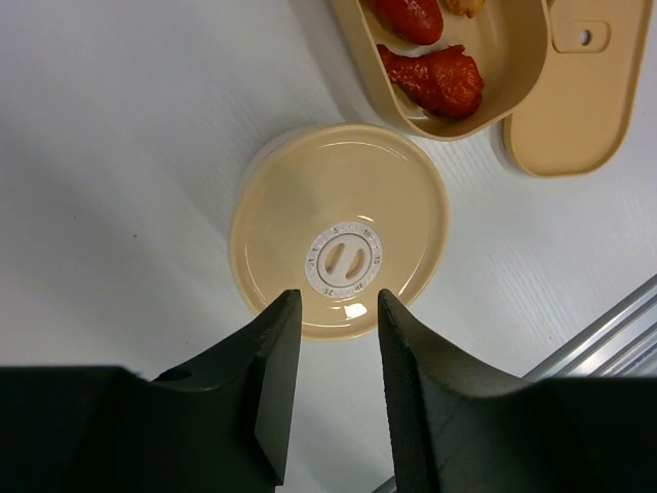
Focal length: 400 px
**Estimate depth: the surface at x=315, y=261. Roughly is fine.**
Approximately 20 cm.

**Roughly how far is the surface at x=20, y=262 from the surface at x=324, y=214 in the actual scene? Roughly is fine.**
Approximately 19 cm.

**How much is the distance from the surface at x=566, y=160 to the surface at x=236, y=359? Roughly is fine.**
Approximately 30 cm.

**If you stretched a string from the surface at x=498, y=375 straight to the surface at x=315, y=261, how long would it be? Roughly is fine.**
Approximately 14 cm.

**When you look at this photo, can you tell me which of the two, the surface at x=20, y=262 or the surface at x=566, y=160, is positioned farther away from the camera that took it?**
The surface at x=566, y=160.

